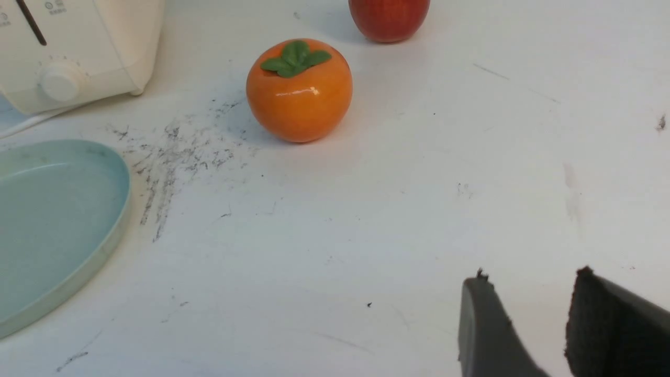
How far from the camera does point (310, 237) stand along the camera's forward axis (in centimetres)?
31.1

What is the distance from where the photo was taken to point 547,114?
378 millimetres

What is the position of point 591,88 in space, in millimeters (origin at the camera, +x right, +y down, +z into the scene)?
(211, -88, 397)

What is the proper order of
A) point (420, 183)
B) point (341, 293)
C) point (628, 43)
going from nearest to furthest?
point (341, 293)
point (420, 183)
point (628, 43)

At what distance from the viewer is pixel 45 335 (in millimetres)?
278

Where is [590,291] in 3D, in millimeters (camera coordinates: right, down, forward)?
(58, 23, 110)

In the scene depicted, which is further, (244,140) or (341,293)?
(244,140)

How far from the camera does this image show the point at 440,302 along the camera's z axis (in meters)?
0.265

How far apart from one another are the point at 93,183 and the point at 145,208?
57 millimetres

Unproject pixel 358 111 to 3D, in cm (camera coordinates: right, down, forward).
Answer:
(1.8, -7.2, 41.2)

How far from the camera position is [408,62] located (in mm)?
463

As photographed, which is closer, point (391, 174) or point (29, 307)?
point (29, 307)

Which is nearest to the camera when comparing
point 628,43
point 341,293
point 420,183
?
point 341,293

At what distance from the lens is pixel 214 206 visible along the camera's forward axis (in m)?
0.344

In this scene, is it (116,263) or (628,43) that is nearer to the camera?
(116,263)

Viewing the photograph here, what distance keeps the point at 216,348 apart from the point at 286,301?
0.148 ft

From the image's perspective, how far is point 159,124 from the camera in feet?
1.414

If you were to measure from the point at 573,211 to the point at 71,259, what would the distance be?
0.327m

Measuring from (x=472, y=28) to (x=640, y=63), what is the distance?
6.28 inches

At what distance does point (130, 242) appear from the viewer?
1.071 feet

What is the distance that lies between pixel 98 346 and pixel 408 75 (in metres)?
0.333

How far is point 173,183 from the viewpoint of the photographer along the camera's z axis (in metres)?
0.369

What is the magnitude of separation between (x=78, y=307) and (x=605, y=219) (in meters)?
0.327
